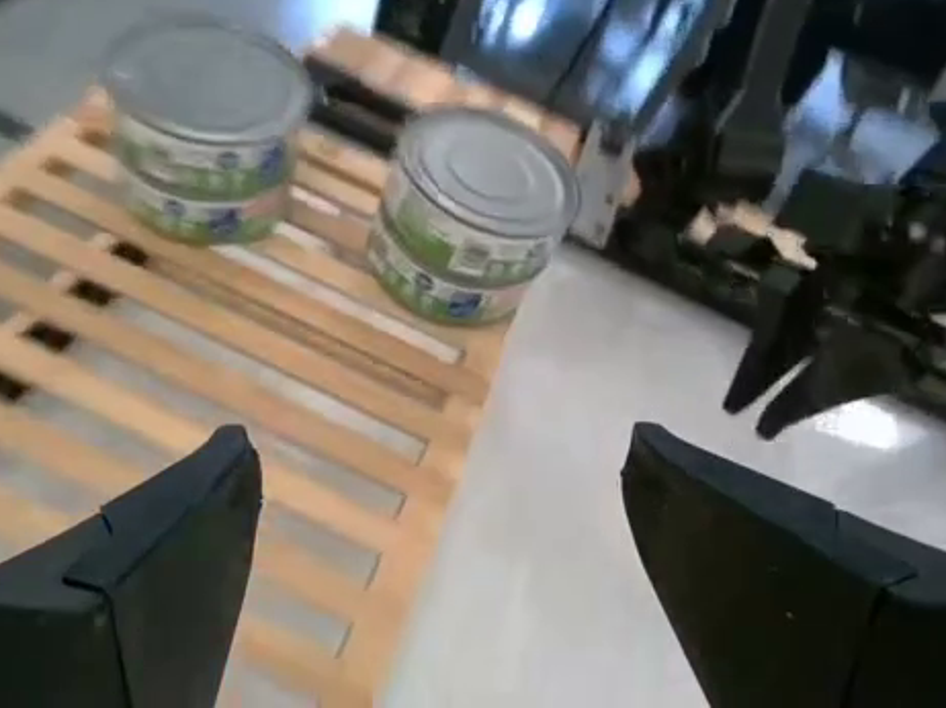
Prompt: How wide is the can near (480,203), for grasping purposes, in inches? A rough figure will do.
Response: 3 in

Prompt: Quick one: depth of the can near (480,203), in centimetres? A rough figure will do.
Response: 27 cm

